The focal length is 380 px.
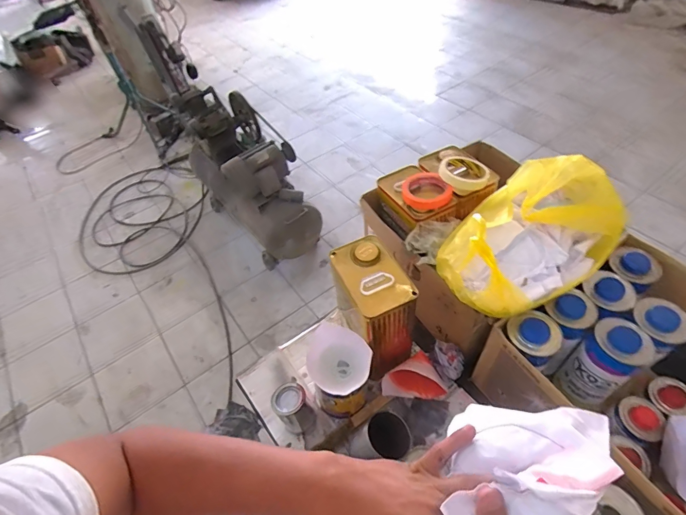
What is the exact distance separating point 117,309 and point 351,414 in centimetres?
152.3

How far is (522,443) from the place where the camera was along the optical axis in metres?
0.350

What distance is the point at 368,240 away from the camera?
29.05 inches

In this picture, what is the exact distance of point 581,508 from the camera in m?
0.289

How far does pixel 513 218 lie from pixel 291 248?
1.124 meters

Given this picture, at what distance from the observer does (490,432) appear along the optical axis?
0.368 metres

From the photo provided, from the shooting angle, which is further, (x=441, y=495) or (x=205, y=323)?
(x=205, y=323)

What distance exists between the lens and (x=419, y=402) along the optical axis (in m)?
0.769

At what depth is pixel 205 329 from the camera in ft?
5.490

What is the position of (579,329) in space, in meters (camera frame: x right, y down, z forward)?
(0.393, 0.119, 0.639)

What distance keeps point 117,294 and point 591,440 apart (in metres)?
1.991

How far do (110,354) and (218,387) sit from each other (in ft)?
1.667

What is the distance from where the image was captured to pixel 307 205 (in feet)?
5.240

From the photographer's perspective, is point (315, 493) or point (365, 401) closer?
point (315, 493)

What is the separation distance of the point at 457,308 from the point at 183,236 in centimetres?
172.7

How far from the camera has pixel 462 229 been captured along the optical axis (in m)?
0.637

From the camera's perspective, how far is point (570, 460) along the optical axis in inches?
12.51

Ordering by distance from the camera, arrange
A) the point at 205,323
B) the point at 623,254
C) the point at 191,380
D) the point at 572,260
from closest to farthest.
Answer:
the point at 572,260 < the point at 623,254 < the point at 191,380 < the point at 205,323

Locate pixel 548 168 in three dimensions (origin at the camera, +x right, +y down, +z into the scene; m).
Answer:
(0.347, -0.149, 0.647)

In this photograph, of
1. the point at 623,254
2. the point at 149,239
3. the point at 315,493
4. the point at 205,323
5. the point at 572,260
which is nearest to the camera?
the point at 315,493

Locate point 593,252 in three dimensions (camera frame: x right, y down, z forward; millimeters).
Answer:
(415, -8, 637)

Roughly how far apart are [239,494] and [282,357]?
0.504m

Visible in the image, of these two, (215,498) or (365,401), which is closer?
(215,498)
